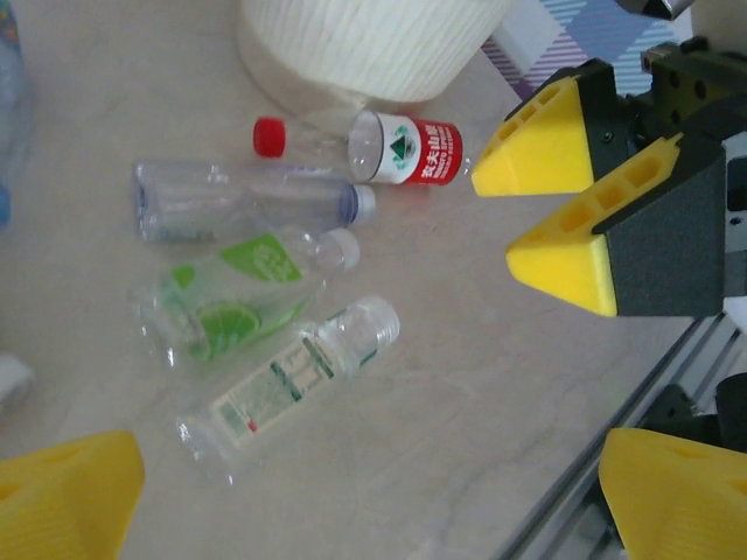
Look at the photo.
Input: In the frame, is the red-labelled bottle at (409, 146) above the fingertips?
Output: Yep.
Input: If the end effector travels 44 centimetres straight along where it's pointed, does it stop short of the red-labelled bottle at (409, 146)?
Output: Nope.
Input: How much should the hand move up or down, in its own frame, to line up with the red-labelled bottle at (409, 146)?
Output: Up 0.2 centimetres.
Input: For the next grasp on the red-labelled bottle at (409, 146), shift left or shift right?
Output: Right.
